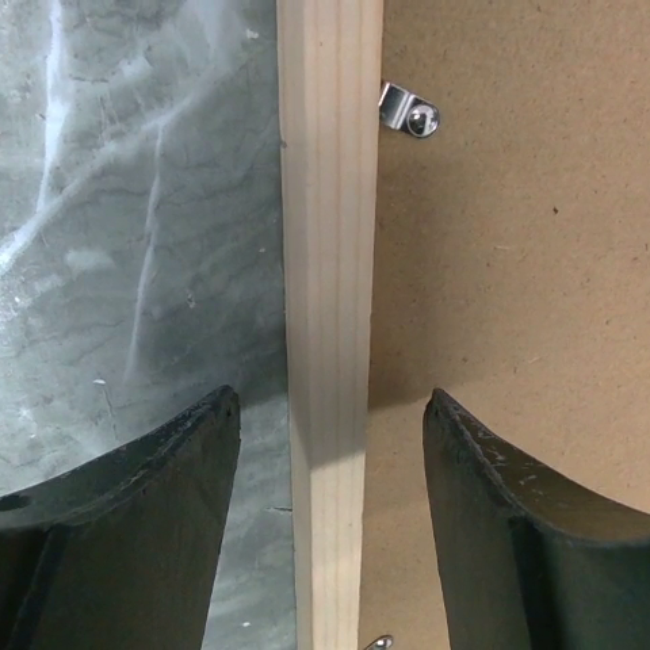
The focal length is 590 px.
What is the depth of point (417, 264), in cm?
14.8
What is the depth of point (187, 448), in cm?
10.2
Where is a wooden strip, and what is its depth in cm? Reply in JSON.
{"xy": [328, 27], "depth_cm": 10.6}
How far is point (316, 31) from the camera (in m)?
0.11
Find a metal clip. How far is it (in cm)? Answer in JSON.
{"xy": [408, 114], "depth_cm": 12.8}
